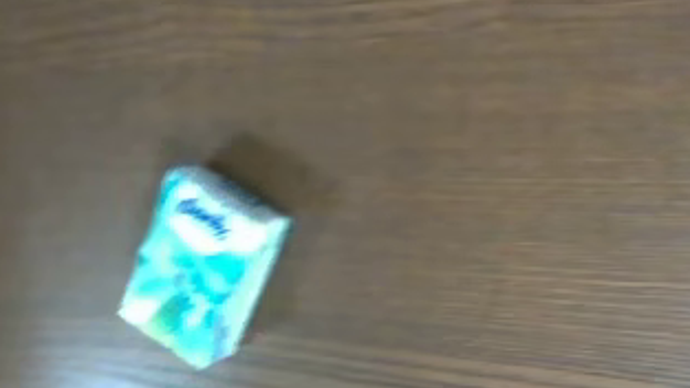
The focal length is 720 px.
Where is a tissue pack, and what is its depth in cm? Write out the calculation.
Position in the image: (208, 252)
Opposite edges: (165, 344), (233, 186)
Span in the image = √((233 - 165)² + (344 - 186)²) = 172 px
Physical span ≈ 7.7 cm
Depth = focal length × physical span / span in the image = 720 × 7.7 / 172 = 32.2 cm
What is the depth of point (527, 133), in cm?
27.8
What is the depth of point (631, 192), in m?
0.27
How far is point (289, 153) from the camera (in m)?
0.32
